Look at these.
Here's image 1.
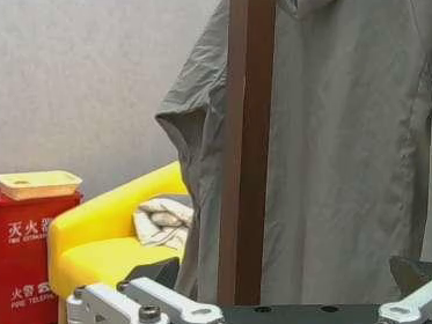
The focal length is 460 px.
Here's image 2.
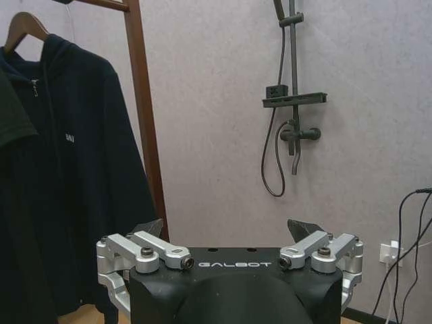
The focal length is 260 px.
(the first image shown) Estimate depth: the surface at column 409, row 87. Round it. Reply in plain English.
About 0.4 meters from the camera.
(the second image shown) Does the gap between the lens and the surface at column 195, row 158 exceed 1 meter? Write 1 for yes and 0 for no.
1
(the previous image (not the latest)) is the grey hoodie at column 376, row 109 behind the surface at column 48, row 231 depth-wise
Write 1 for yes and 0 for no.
0
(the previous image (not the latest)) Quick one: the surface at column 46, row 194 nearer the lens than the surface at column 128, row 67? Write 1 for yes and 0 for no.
1
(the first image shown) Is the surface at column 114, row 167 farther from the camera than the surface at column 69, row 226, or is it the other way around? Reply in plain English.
The surface at column 114, row 167 is further away.
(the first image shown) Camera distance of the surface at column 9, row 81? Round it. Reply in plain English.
Looks like 2.0 meters.
